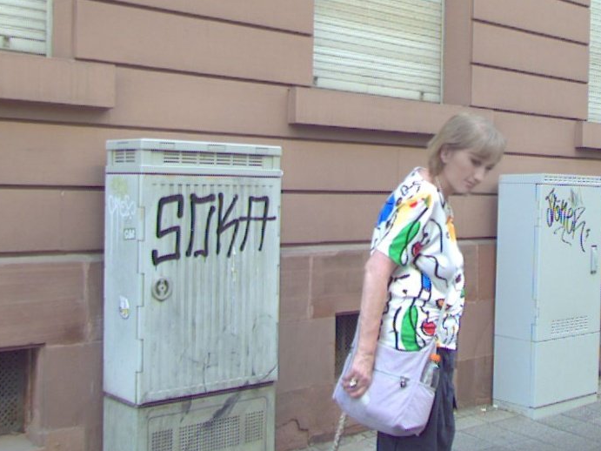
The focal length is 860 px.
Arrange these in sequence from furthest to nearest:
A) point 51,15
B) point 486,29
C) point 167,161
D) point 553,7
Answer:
point 553,7 → point 486,29 → point 51,15 → point 167,161

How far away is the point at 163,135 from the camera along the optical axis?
3594 millimetres

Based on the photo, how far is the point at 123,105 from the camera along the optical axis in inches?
153

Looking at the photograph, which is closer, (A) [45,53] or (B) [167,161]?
(B) [167,161]

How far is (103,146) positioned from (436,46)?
8.54ft

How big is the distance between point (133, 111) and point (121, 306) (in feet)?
2.83

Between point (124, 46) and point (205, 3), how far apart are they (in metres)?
0.49

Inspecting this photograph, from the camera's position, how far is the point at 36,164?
3.65 metres

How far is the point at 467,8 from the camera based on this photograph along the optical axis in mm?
5510

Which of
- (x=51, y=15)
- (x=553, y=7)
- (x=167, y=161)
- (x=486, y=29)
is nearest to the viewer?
(x=167, y=161)

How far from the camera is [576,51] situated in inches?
245

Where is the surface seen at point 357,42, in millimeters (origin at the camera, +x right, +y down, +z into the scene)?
(338, -1059, 5163)

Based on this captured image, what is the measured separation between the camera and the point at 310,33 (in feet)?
15.1

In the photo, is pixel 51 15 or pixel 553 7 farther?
pixel 553 7

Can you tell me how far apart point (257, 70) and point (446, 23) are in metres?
1.77

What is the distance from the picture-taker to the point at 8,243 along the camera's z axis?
11.8 feet

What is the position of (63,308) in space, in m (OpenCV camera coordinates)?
(-1.02, 0.34, 3.71)

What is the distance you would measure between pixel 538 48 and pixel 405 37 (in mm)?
1109

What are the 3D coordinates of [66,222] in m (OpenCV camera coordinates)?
(-1.02, -0.02, 3.75)

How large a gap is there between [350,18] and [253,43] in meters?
0.95

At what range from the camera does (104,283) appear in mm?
3797

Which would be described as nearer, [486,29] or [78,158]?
[78,158]

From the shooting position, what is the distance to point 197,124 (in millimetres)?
4166
